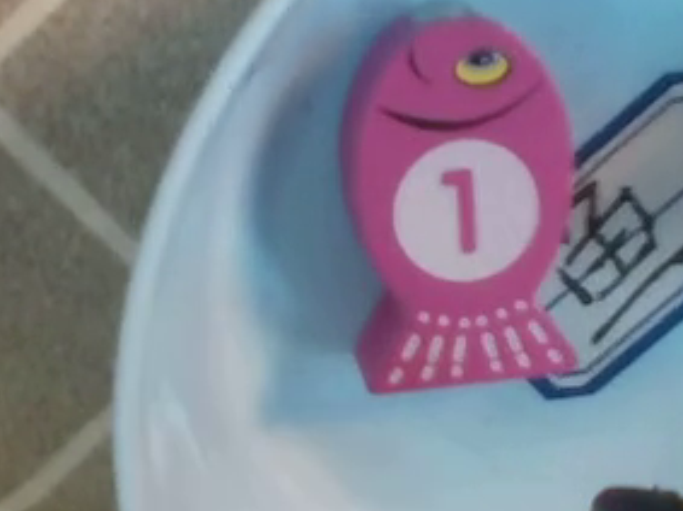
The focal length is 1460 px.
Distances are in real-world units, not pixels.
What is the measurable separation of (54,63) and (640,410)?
7.8 cm

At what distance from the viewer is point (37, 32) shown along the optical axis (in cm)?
15.1

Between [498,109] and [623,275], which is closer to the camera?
[498,109]

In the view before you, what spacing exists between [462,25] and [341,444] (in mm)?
51

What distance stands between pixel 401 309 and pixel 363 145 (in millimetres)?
18

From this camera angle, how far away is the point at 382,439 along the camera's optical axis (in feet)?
0.551

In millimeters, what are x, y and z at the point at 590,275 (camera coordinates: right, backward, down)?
(28, -166, 2)

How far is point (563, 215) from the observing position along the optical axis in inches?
5.86

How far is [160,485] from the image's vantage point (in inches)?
5.03

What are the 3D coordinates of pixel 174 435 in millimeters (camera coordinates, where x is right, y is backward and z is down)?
(-16, -137, 17)

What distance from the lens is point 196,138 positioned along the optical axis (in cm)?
10.8

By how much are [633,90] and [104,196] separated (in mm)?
58

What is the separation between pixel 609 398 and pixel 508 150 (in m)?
0.040

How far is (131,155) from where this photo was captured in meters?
0.156

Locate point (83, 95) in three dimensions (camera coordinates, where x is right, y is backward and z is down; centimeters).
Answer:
(-2.7, -15.3, -1.7)

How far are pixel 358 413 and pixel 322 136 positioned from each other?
3.3 centimetres

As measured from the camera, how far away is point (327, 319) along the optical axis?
162mm

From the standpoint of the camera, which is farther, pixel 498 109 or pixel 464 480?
pixel 464 480

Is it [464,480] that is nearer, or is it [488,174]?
[488,174]

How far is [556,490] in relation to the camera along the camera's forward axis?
0.174 metres

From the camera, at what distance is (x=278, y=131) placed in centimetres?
15.4
